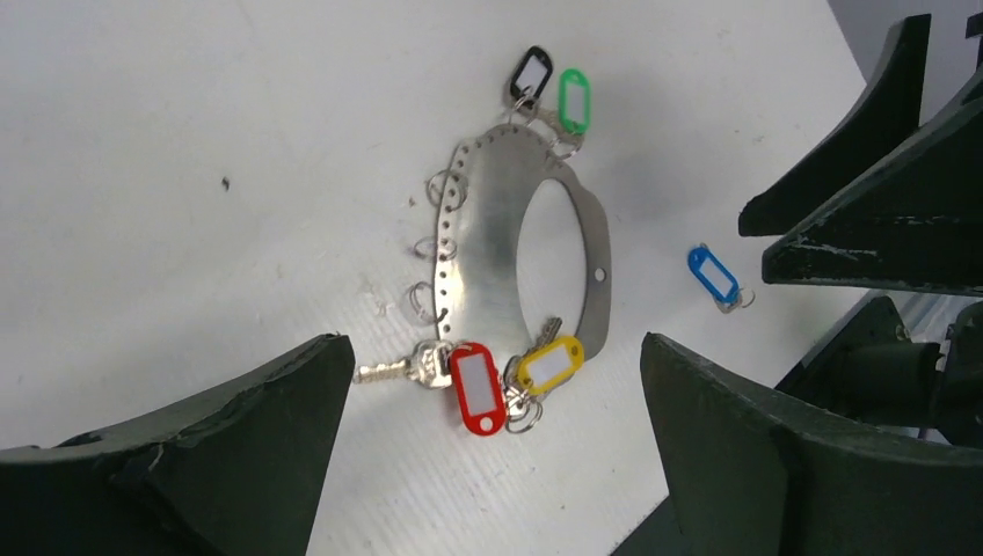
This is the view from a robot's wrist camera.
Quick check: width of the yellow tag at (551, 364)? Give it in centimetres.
2.3 centimetres
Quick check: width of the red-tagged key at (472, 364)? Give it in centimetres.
2.2 centimetres
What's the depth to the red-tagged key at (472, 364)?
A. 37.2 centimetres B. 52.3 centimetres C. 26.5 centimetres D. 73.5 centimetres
C
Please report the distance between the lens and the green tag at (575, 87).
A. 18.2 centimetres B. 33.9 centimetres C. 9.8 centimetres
B
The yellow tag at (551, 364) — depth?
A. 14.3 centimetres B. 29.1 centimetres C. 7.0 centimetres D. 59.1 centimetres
B
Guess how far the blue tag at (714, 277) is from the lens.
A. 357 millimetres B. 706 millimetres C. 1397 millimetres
A
